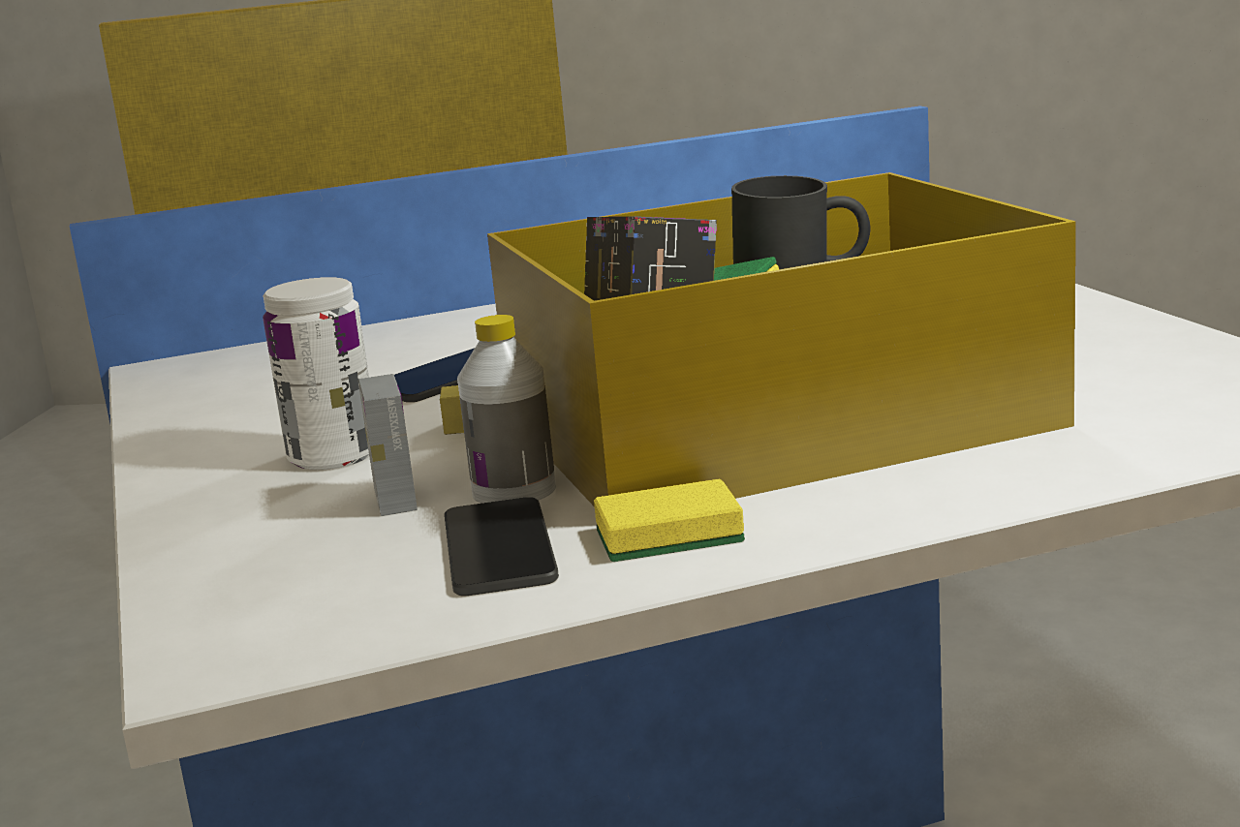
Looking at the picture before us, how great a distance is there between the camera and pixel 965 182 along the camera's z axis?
13.408ft

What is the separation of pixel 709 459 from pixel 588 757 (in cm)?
98.9

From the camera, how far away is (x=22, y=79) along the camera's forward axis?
4.427m

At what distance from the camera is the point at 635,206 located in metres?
1.823

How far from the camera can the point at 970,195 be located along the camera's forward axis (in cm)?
131.1

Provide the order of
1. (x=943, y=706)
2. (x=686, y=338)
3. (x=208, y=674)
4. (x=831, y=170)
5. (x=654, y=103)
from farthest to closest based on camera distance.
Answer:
(x=654, y=103)
(x=943, y=706)
(x=831, y=170)
(x=686, y=338)
(x=208, y=674)

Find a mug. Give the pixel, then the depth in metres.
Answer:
(789, 221), 1.246 metres

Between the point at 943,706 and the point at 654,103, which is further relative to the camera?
the point at 654,103

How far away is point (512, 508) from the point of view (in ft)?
3.755

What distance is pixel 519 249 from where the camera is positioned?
4.415ft

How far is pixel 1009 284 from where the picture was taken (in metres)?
1.173

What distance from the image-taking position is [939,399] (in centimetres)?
118.1

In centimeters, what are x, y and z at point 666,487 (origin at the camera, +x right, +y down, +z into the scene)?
(3.4, 5.4, 110.9)

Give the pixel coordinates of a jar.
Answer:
(318, 371)

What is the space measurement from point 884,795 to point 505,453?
1253mm

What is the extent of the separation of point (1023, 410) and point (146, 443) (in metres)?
0.790

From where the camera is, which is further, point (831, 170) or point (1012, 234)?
point (831, 170)

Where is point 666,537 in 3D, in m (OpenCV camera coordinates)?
(0.032, 0.087, 1.055)

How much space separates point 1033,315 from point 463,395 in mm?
451
